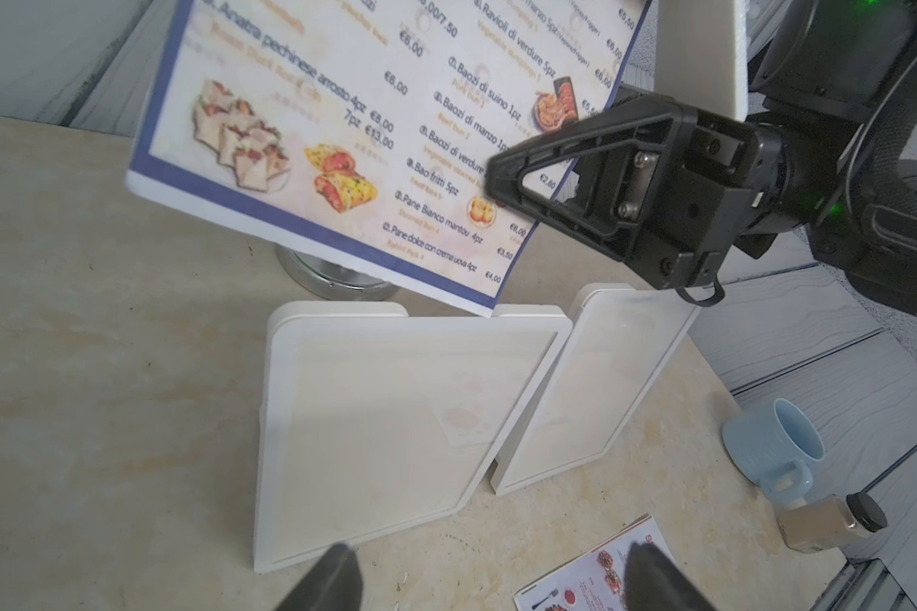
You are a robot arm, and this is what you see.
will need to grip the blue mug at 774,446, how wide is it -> 0.121 m.
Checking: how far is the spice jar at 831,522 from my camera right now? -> 0.505 m.
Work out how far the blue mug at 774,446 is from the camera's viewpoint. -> 0.549 m.
